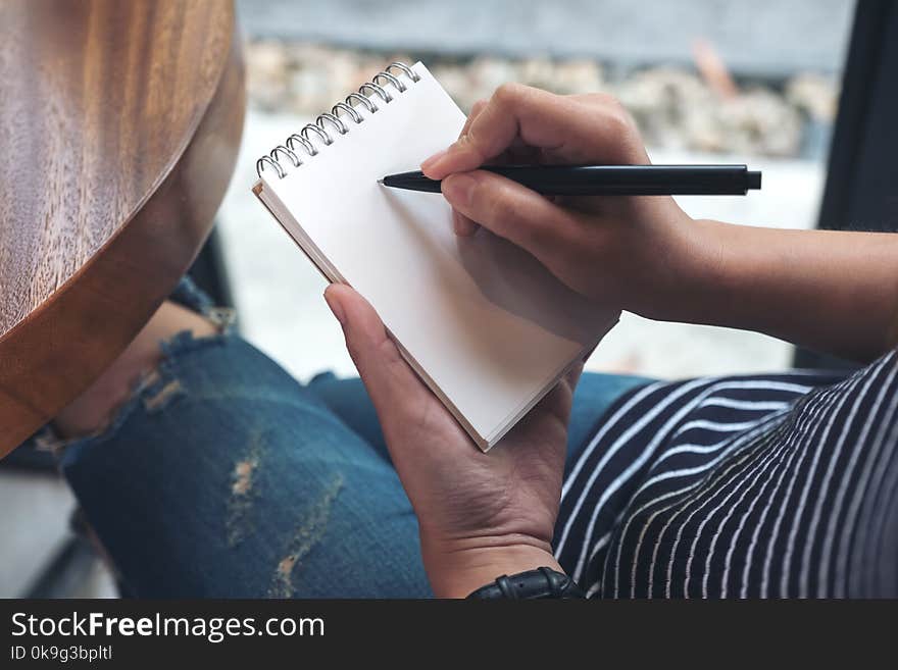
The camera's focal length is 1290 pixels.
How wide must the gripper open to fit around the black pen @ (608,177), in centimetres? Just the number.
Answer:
1
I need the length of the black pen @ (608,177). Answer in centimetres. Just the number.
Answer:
14
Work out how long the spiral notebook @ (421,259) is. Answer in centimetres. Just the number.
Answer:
15
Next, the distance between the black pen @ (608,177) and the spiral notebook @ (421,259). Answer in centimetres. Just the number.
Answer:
9
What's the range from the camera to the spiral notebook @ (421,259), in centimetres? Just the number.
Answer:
52
